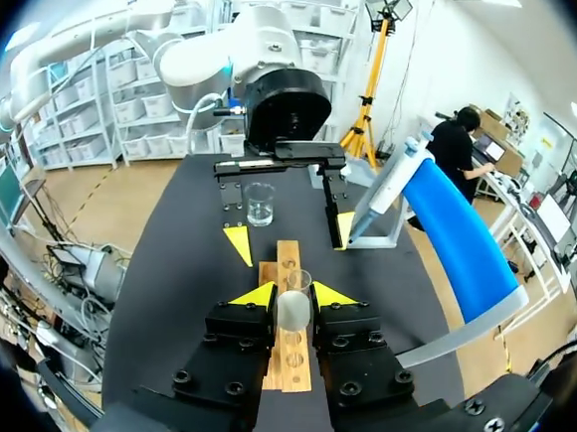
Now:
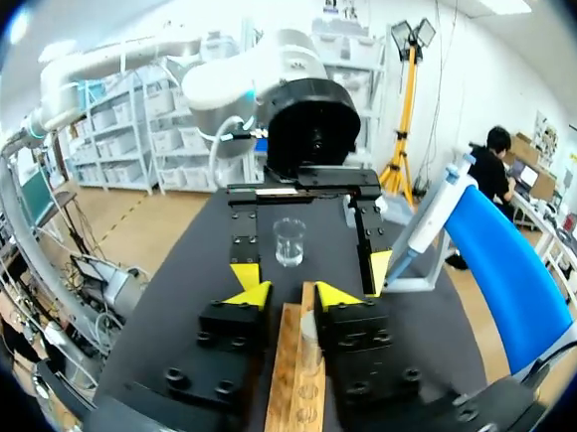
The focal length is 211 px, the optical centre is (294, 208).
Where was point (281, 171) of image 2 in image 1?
[259, 145]
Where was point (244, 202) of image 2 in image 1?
[229, 173]
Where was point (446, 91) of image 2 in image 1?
[416, 63]
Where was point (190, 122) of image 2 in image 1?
[153, 91]
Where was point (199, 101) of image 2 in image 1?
[176, 78]
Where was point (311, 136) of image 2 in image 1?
[289, 119]
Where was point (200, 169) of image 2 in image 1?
[164, 136]
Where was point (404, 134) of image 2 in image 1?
[369, 100]
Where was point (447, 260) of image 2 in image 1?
[407, 221]
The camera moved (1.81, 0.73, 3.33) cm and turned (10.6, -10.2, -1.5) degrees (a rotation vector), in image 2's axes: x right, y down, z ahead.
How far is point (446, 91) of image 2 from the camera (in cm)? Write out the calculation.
Same point in image 1: (416, 63)
Lens distortion: too large to triangulate
Depth by eye ~ 167.7 cm
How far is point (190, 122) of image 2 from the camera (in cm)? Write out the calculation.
Same point in image 1: (153, 91)
Lens distortion: too large to triangulate
Depth by eye ~ 216.4 cm
